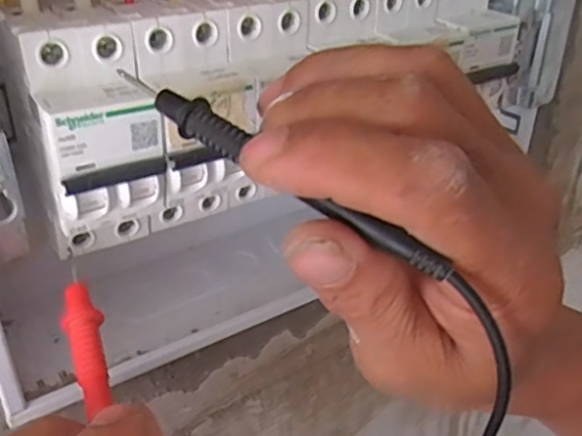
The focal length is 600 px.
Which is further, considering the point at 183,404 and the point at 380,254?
the point at 183,404

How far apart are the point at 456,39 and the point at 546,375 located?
14.4cm

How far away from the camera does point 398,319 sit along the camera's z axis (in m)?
0.17

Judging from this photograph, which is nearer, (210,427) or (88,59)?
(88,59)

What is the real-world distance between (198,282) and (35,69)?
0.14 metres

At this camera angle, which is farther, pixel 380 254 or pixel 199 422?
pixel 199 422

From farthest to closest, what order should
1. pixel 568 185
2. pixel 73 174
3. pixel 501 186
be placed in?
pixel 568 185, pixel 73 174, pixel 501 186

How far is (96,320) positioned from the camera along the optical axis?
196mm

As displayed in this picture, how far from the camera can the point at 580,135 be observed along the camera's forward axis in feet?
1.24

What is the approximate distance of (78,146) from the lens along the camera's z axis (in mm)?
186

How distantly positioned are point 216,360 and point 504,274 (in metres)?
0.16

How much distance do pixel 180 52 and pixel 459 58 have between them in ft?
0.42

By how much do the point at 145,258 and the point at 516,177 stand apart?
0.18m

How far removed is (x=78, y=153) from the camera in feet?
0.61

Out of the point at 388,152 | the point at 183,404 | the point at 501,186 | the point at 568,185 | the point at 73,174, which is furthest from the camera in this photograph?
the point at 568,185

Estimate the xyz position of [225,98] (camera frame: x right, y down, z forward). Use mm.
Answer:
(-23, -41, 209)

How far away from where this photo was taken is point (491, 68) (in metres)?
0.28

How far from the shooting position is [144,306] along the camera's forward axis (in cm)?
28.6

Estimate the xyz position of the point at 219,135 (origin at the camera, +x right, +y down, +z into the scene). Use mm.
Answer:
(-20, -23, 170)

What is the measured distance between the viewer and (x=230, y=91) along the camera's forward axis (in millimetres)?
209

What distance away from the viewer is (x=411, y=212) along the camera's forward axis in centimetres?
14.4

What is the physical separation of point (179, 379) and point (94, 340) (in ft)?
0.27

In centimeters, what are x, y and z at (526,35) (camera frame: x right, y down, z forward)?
(11.7, -9.1, 30.9)
